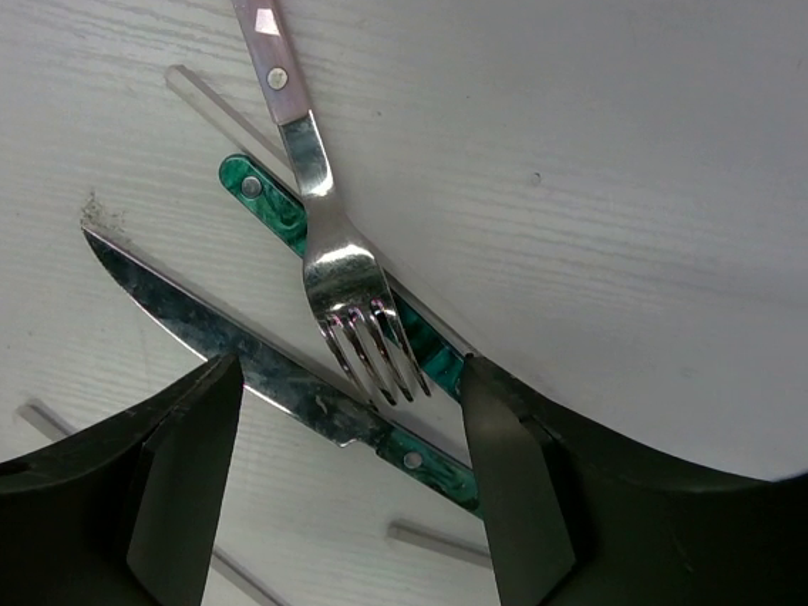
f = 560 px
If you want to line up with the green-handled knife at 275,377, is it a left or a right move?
left
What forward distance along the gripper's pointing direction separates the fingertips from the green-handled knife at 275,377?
around 20 millimetres
